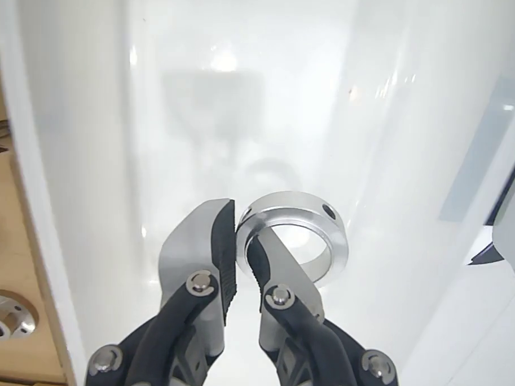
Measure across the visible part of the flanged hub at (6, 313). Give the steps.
Real span ≈ 4.4 cm
Edges: (3, 290), (10, 338)
Apparent span = √((10 − 3)² + (338 − 290)²) = 49 px
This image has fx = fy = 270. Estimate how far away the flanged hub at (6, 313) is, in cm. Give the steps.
Distance = focal length × real span / apparent span = 270 × 4.4 / 49 = 24.2 cm
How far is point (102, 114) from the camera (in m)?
0.177
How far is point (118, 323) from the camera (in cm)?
26.2
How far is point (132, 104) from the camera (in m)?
0.176
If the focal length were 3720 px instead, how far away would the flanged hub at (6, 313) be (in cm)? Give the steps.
Distance = focal length × real span / apparent span = 3720 × 4.4 / 49 = 334.0 cm
